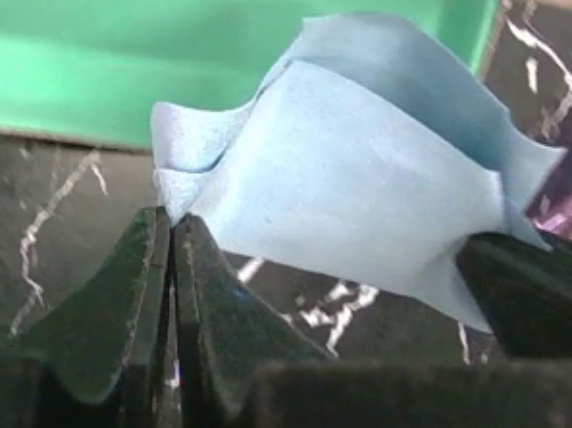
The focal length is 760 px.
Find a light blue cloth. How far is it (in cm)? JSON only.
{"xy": [368, 157], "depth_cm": 15.7}
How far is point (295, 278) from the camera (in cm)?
25.3
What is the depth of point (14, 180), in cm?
22.4
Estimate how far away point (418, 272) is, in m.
0.18
